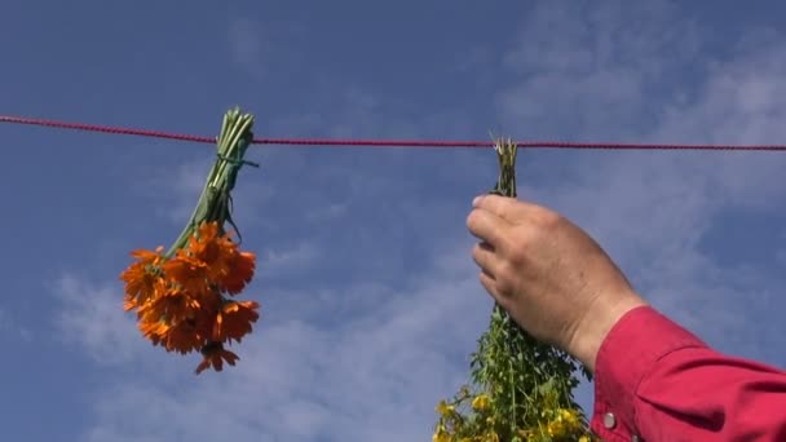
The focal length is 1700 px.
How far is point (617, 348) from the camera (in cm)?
113.6
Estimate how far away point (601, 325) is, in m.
1.159
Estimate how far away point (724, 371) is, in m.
1.081
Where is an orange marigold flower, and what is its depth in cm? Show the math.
Pixel: (142, 277)
Edges: (127, 310), (158, 247)
Apparent span = √((158 − 127)² + (310 − 247)²) = 70 px
Actual span ≈ 6.8 cm
Depth = focal length × actual span ÷ apparent span = 1700 × 6.8 ÷ 70 = 165.1 cm
